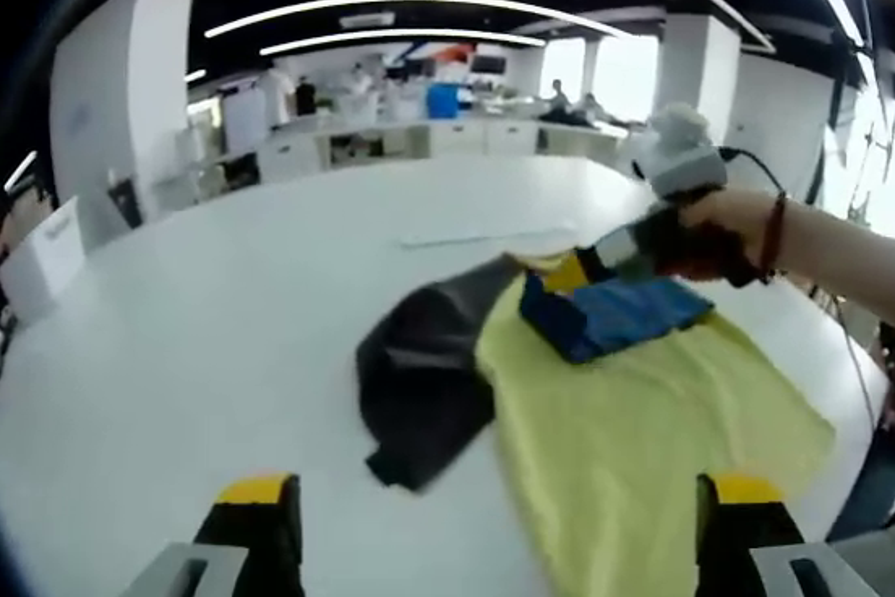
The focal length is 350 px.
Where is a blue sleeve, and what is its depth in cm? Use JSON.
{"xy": [613, 312], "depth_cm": 37.4}
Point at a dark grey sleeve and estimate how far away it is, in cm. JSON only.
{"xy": [425, 382], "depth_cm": 26.6}
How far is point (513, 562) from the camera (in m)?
0.176
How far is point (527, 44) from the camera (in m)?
5.049
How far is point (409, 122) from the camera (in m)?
1.864
